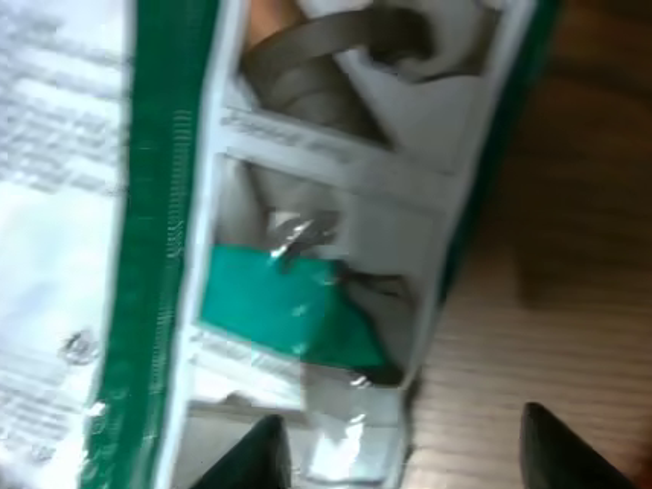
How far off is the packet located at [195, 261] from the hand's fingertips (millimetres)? Approximately 58 millimetres
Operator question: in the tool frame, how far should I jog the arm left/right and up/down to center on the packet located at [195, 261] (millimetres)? Left: 43 millimetres and up: 29 millimetres
